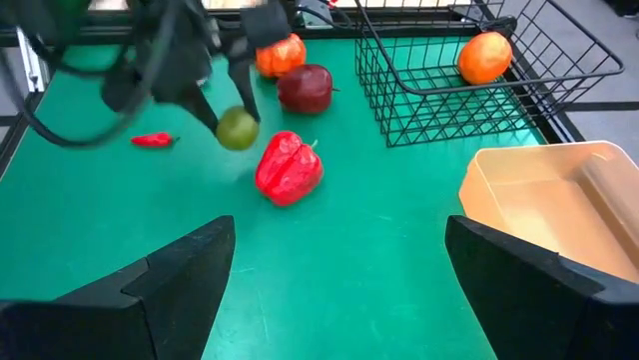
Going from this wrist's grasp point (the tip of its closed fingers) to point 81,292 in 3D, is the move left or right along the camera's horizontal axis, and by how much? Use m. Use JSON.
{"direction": "left", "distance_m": 0.055}

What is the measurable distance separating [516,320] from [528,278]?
0.040 ft

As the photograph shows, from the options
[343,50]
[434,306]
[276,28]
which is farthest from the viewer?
[343,50]

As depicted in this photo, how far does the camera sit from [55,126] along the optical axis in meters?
0.433

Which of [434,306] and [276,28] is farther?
[434,306]

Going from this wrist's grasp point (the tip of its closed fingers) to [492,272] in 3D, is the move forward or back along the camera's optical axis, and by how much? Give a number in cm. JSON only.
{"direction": "back", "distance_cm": 2.2}

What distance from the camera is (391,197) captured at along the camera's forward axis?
39.7cm

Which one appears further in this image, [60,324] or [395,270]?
[395,270]

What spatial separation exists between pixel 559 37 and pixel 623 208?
2488 millimetres

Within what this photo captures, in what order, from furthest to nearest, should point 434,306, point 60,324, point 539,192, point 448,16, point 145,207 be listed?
point 448,16 → point 539,192 → point 145,207 → point 434,306 → point 60,324

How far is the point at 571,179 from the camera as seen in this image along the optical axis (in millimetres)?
420

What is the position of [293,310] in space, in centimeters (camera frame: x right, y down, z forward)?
(-2.4, 13.0, 31.7)

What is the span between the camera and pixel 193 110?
328 mm

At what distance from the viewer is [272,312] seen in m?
0.315

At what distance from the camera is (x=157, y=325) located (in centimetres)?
6.4

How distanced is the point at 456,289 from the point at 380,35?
0.447 metres

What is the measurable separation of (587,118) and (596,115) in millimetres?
74

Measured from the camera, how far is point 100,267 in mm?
330

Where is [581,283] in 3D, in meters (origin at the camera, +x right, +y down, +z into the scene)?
(0.053, 0.021, 0.064)

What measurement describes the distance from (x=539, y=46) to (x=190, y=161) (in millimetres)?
2517

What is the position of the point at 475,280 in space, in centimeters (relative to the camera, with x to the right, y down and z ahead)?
(4.6, 3.0, 9.3)

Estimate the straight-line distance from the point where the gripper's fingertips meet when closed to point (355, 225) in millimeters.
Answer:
269

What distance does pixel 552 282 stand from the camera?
6.8cm

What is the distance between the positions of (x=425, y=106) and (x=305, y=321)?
1.147 feet

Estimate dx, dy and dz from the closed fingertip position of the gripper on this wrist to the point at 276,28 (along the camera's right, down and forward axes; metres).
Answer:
(-0.046, -0.147, 0.171)

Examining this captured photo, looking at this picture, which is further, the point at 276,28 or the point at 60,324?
the point at 276,28

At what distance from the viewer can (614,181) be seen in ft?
1.254
